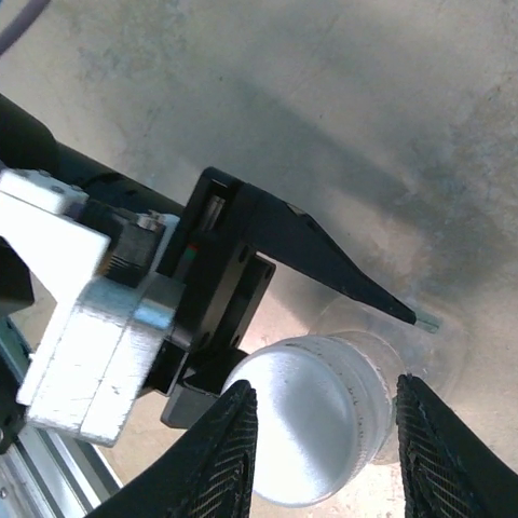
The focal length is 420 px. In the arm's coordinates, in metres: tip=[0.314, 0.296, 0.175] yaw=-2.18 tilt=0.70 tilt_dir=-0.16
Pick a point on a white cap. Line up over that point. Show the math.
White cap: pixel (304, 416)
Going straight down, the gripper lands at: (332, 397)
Offset right in the image ≈ -0.007 m
Offset up in the image ≈ -0.004 m
Image right, in the arm's axes = (cos(yaw), sin(yaw)) = (cos(-2.18), sin(-2.18)) = (-0.572, -0.820)
Image up, in the arm's axes = (-sin(yaw), cos(yaw)) = (0.820, -0.572)
Move = offset right × image right + offset up × image up = -0.007 × (-0.572, -0.820) + (-0.004) × (0.820, -0.572) = (0.001, 0.008) m
New position = tip + move = (0.314, 0.296) + (0.001, 0.008) = (0.315, 0.304) m
Length of the move = √(0.001² + 0.008²) = 0.008 m
Lined up already (within 0.02 m)? 0.008 < 0.02, so yes
